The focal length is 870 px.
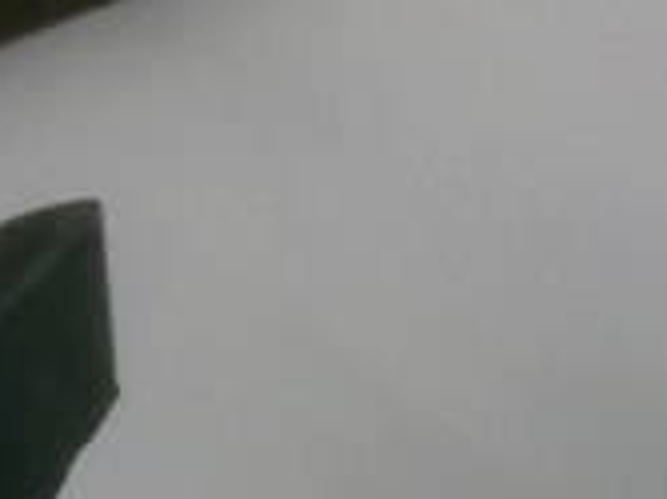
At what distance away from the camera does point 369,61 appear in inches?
13.64

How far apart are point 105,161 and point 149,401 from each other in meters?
0.110

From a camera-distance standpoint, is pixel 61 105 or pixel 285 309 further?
pixel 61 105

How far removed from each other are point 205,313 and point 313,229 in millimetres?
45

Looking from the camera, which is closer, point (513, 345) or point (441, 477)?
point (441, 477)

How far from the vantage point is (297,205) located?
28.6 centimetres

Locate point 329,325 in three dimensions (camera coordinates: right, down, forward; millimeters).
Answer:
(-1, 21, 248)

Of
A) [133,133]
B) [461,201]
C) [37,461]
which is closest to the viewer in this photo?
[37,461]

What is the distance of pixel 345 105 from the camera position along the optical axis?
325 millimetres

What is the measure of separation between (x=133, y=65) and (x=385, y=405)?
7.83 inches

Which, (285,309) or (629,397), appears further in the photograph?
(285,309)

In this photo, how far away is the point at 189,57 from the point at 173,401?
0.566 feet

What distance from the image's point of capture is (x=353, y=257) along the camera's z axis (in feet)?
0.876

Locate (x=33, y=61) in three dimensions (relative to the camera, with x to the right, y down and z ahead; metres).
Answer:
(-0.126, -0.079, 0.363)

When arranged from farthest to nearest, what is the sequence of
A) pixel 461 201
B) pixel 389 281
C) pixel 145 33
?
pixel 145 33, pixel 461 201, pixel 389 281

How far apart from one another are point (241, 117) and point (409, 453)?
15.7cm

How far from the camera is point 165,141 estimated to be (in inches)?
12.47

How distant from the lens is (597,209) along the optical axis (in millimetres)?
274

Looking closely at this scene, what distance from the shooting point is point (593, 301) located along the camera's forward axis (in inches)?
9.70

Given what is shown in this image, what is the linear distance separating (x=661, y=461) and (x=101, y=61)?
265 mm

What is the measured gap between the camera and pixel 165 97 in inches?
13.27

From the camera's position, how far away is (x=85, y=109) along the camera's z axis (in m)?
0.334

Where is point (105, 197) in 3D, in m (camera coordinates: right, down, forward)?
(-0.077, -0.018, 0.296)
